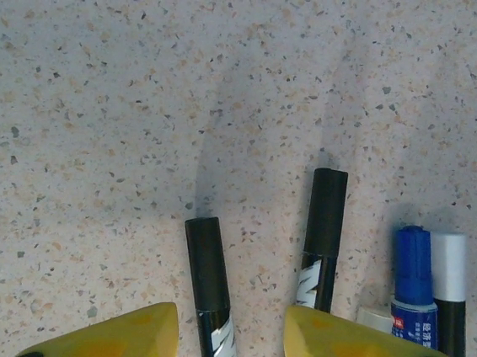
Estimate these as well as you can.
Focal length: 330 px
How far forward until the jaws are level with the black pen at x=209, y=312 (cm)?

3.2 centimetres.

How far apart sideways are the gripper tips and the black pen at x=209, y=312, and in what direction (cm)?

Left by 0.9 centimetres.

